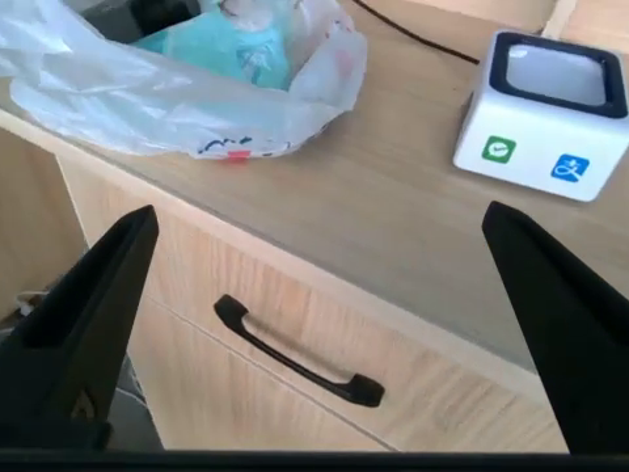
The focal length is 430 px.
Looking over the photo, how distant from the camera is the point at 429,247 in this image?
27.6 cm

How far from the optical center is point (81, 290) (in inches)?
3.42

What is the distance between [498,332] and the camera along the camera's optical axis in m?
0.238

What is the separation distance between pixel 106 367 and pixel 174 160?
254 mm

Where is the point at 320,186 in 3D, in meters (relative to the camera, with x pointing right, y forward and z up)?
(0.004, 0.309, 0.035)

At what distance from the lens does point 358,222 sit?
0.288m

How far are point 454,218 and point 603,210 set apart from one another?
11.4cm

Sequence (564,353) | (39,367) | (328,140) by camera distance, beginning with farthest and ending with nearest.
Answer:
(328,140)
(564,353)
(39,367)

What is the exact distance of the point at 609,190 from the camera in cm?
33.2

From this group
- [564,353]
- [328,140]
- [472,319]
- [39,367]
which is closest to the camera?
[39,367]

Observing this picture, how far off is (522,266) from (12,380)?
0.353 feet

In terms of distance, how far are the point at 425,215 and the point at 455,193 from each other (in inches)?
1.39

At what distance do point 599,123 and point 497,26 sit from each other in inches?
13.18

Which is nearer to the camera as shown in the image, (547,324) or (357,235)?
(547,324)

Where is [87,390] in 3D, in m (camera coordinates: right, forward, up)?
(-0.041, 0.076, -0.028)

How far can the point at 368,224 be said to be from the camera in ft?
0.943

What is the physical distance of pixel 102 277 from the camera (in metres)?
0.090

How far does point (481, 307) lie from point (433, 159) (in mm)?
133

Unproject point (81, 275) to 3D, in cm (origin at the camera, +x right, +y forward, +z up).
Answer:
(-5.0, 8.9, -0.9)

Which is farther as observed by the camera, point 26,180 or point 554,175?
point 26,180

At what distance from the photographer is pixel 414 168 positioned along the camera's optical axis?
32.8 centimetres

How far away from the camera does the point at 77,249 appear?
1.439m

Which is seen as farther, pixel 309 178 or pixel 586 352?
pixel 309 178
